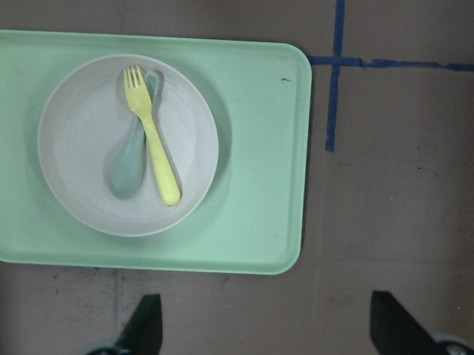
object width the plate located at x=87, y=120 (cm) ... 20.0
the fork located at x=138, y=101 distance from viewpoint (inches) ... 14.9
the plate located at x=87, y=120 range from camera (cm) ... 39.9
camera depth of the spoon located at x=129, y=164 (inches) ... 15.9
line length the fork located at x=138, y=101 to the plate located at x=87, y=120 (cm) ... 7.0
